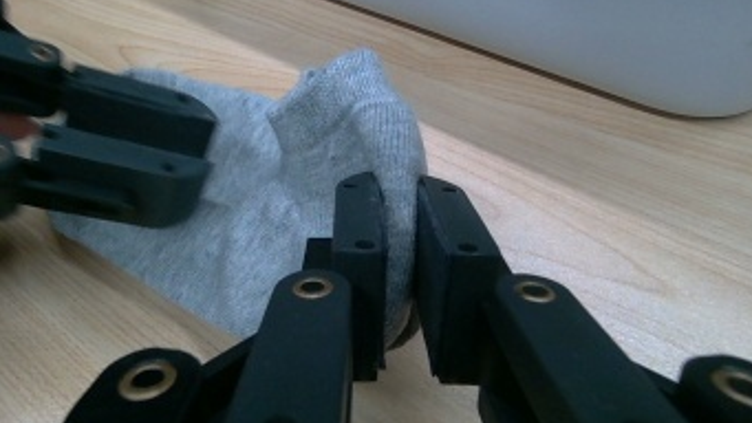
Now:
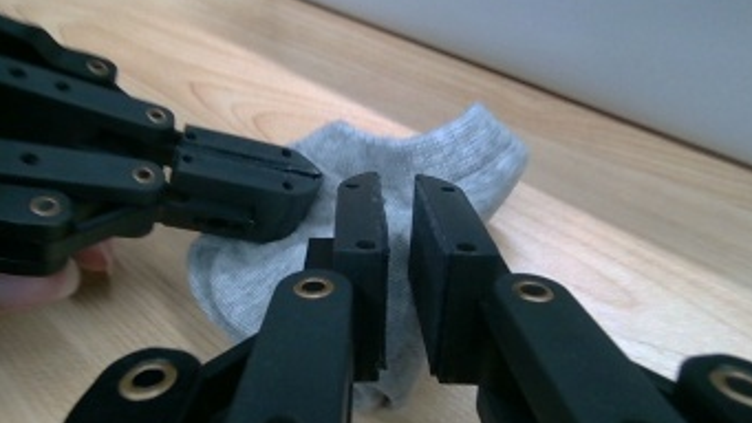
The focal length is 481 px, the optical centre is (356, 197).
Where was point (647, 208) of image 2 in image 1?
[520, 135]
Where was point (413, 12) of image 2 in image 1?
out of view
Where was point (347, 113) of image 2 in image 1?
[263, 67]
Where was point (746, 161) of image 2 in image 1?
[606, 91]
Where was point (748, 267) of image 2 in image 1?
[598, 180]
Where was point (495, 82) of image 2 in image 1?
[399, 33]
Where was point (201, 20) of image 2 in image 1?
out of view
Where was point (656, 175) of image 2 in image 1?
[531, 107]
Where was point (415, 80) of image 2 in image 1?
[328, 34]
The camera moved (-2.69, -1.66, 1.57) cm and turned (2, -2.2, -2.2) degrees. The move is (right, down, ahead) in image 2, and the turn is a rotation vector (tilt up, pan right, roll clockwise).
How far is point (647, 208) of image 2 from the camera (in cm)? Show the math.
In image 1: (520, 135)
Lens distortion: small
Without the rotation = (520, 135) rotated by (-2, 2.2, 2.2) degrees = (542, 158)
Disparity in x = 542 - 647 = -105 px
Pixels from centre = 542 - 356 = 186 px
Depth = (focal length × move right - pixels from centre × move ahead) / disparity = (481 × (-2.69) - 186 × 1.57) / (-105) = (-1293.89 - 292.02) / (-105) = -1585.91 / (-105) = 15.1 cm
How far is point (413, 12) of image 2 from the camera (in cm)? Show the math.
In image 1: out of view, so can't triangulate
Depth by eye ≈ 20.3 cm
